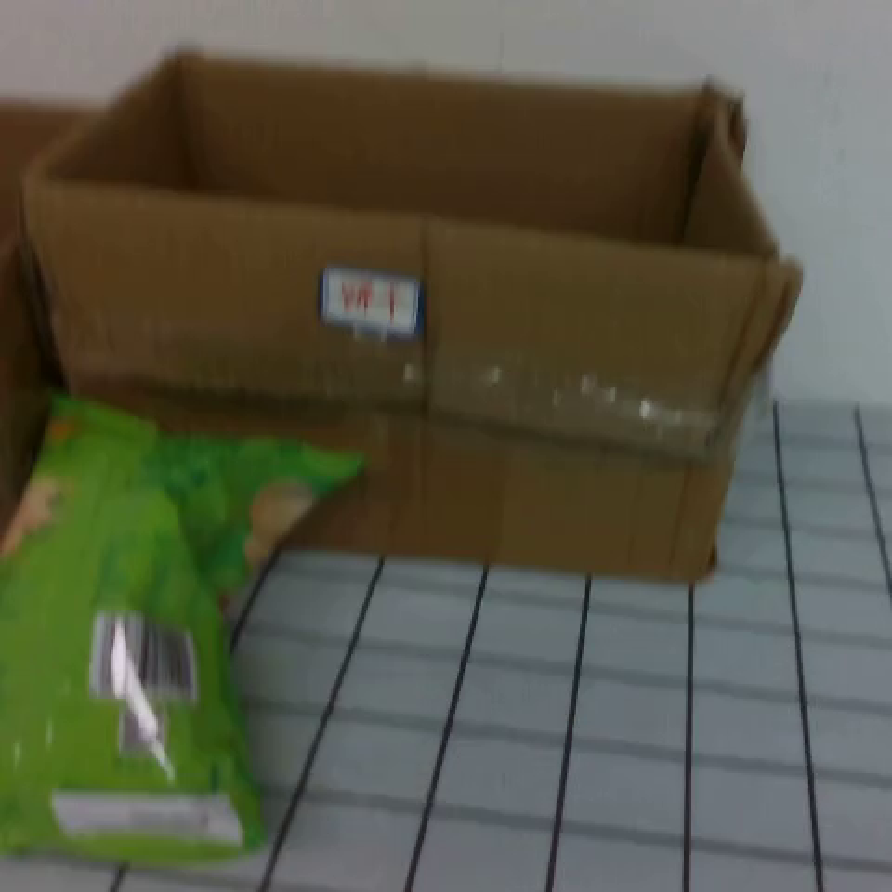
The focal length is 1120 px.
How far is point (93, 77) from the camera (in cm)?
57.1
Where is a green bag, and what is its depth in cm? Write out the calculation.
Position in the image: (132, 632)
Edges: (88, 855), (196, 438)
Apparent size = sqrt((196 - 88)^2 + (855 - 438)^2) = 431 px
Real size: about 15.6 cm
Depth = focal length * real size / apparent size = 1120 * 15.6 / 431 = 40.5 cm
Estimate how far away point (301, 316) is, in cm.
41.7
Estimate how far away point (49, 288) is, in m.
0.42
